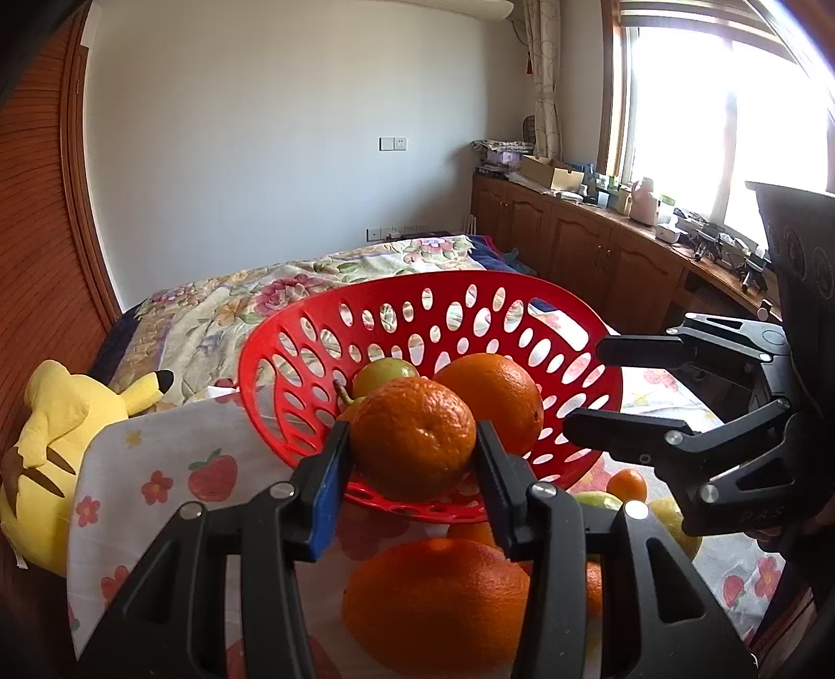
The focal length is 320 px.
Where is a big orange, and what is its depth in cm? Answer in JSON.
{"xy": [413, 432], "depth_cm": 9.5}
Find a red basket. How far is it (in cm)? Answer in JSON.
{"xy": [424, 319], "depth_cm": 29.9}
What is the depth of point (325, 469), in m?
0.09
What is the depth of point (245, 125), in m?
1.25
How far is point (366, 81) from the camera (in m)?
1.35
